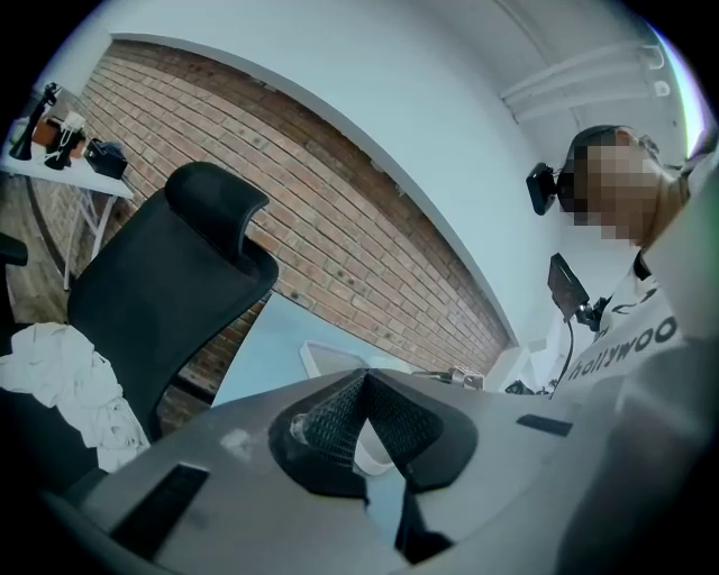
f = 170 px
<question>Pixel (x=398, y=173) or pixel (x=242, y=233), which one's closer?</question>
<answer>Pixel (x=242, y=233)</answer>
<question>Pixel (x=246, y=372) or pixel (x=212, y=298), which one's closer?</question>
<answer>Pixel (x=246, y=372)</answer>
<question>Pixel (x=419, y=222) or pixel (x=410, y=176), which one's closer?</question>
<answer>Pixel (x=410, y=176)</answer>
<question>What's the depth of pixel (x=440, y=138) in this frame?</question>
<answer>57.7cm</answer>
